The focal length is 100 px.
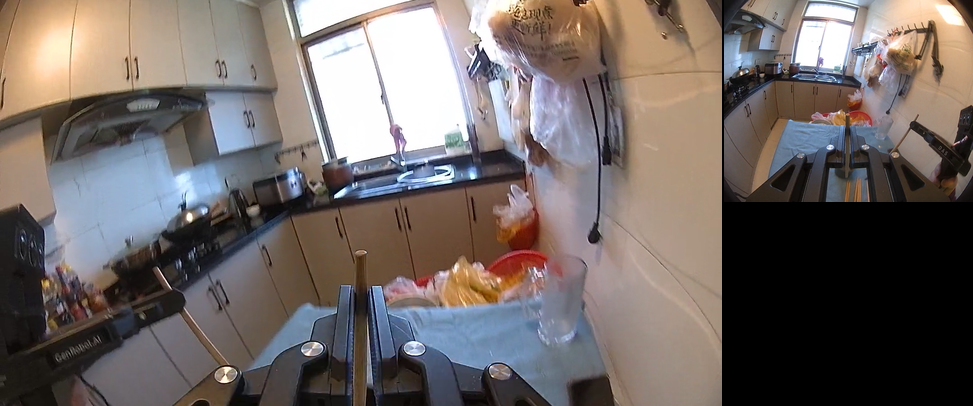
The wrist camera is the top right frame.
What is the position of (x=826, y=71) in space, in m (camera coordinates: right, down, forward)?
(-0.440, -0.666, 1.879)

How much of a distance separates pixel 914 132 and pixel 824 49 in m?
2.00

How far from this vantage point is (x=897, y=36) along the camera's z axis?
0.64 meters

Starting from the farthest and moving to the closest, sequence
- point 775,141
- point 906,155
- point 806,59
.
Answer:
point 806,59 → point 775,141 → point 906,155

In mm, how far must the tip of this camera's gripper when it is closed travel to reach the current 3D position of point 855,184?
348

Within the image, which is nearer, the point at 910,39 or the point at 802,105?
the point at 910,39

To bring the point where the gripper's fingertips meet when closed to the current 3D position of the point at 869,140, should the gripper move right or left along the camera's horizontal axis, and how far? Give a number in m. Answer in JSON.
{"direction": "right", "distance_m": 0.140}

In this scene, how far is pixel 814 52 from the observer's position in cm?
169.4

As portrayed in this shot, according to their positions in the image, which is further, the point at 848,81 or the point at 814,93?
the point at 848,81

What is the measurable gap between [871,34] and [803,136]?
1616 millimetres

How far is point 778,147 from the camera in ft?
1.15

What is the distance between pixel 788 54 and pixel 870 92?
1728 millimetres

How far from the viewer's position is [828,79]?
4.966 ft

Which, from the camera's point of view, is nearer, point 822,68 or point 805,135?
point 805,135

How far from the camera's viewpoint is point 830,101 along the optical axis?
155.1 cm

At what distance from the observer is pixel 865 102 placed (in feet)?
4.28

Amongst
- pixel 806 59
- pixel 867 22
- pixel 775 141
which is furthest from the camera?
pixel 806 59

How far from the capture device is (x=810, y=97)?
1.44 meters

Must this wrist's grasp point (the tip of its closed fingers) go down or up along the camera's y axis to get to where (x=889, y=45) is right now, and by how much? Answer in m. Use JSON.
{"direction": "up", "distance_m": 0.432}

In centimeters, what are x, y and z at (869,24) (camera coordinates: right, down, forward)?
(39.2, -145.2, 128.8)

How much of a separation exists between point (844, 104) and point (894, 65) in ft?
3.85

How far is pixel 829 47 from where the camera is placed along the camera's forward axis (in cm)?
170.5

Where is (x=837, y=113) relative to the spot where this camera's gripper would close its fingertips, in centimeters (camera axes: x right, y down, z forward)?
(-10.8, 6.5, 82.1)

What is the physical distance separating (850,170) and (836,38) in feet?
6.91

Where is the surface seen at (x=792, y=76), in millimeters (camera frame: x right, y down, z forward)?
(-907, -442, 1350)

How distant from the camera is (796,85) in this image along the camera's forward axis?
1.30 m

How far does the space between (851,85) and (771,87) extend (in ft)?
4.19
